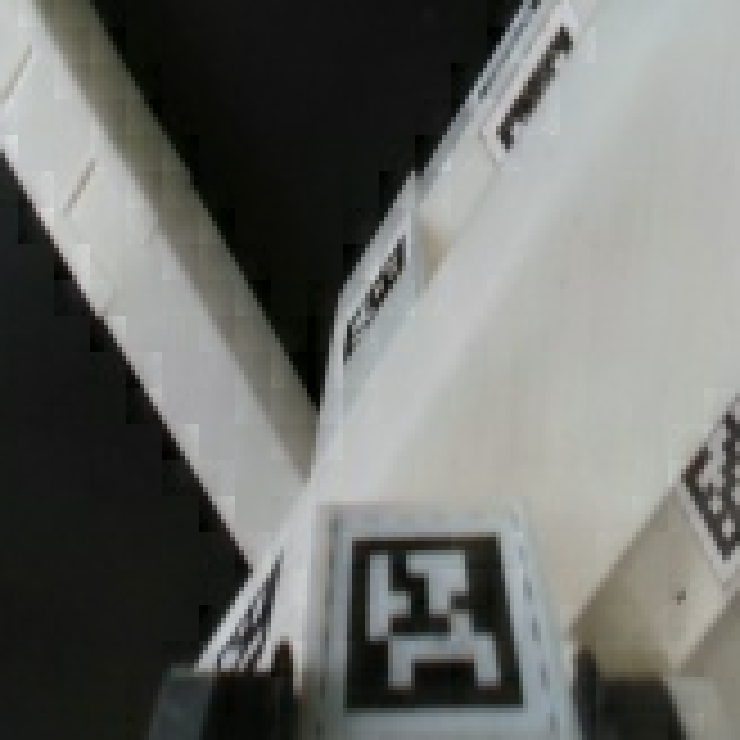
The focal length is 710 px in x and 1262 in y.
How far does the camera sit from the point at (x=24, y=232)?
Approximately 20.3 cm.
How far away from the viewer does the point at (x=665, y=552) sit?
18.5 cm, roughly.
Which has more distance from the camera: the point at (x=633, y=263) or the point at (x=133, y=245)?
The point at (x=133, y=245), it's more distant.
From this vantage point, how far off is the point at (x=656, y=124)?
I'd say 9.5 cm.
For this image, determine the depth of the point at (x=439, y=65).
Roughly 19.1 cm from the viewpoint.
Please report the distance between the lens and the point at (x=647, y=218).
Its depth is about 9.7 cm.
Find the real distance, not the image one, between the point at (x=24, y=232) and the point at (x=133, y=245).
About 4.9 cm, straight-line.
